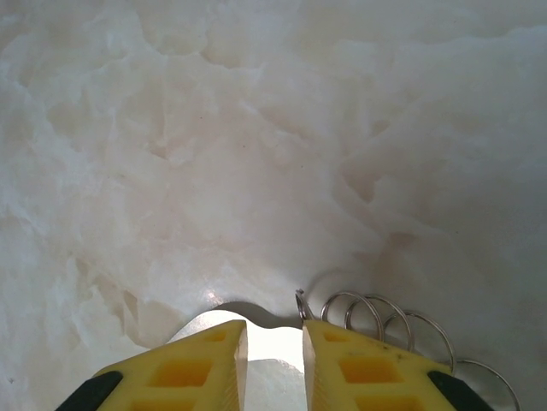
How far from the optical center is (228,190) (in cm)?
12.9

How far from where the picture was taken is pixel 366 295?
4.24 inches

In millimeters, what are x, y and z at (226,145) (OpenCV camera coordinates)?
(-18, -24, 129)

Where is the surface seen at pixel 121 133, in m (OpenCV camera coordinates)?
(-0.070, -0.035, 0.154)

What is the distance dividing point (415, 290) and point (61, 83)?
19.0 cm

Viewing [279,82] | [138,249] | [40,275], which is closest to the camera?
[279,82]

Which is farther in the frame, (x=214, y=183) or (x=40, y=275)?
(x=40, y=275)

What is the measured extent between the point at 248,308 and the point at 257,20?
0.349 feet

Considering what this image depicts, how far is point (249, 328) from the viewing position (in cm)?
12.5

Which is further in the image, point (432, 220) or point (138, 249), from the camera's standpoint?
point (138, 249)

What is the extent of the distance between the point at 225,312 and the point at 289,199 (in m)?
0.051

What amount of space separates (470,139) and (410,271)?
42mm

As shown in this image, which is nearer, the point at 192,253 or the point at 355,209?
the point at 355,209

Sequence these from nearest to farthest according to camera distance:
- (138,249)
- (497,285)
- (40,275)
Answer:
(497,285)
(138,249)
(40,275)

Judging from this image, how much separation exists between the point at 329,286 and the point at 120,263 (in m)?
0.101

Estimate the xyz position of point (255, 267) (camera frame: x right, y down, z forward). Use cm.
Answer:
(-0.7, 2.2, 12.5)

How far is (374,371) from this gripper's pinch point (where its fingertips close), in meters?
0.030

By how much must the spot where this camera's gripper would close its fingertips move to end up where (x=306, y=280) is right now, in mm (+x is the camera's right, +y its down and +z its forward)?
(11, -11, 23)

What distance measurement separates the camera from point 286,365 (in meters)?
0.121

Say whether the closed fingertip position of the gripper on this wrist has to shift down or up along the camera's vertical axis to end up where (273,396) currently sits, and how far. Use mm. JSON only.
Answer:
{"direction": "down", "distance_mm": 34}

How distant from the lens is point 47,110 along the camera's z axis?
0.583 ft

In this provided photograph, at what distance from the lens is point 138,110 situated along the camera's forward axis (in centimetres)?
14.9

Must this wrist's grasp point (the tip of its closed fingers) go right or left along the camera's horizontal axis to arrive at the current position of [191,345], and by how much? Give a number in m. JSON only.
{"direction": "left", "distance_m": 0.019}

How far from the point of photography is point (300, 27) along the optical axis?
114 millimetres

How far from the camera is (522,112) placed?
0.088m

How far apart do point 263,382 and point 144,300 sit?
0.065m

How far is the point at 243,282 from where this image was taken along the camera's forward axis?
127 millimetres
